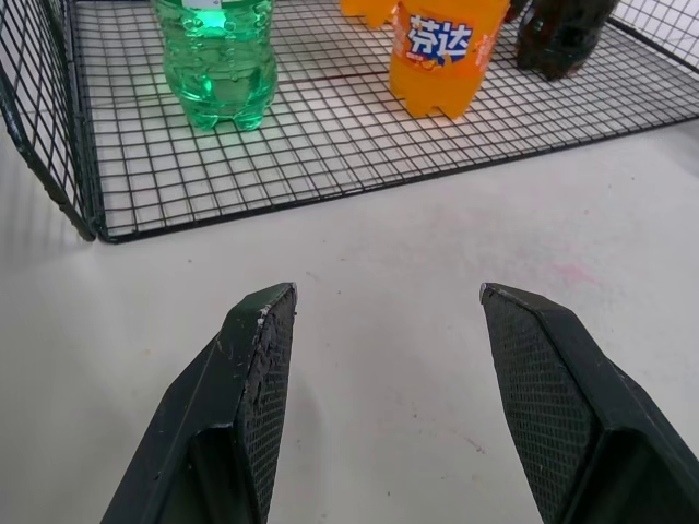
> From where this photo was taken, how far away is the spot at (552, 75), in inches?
13.2 inches
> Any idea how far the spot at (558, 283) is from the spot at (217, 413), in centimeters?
20.6 centimeters
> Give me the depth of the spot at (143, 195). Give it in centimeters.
22.6 centimeters
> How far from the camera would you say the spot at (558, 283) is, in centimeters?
22.2 centimeters
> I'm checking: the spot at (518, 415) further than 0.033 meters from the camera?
yes
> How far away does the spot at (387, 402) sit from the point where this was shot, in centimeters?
16.6 centimeters
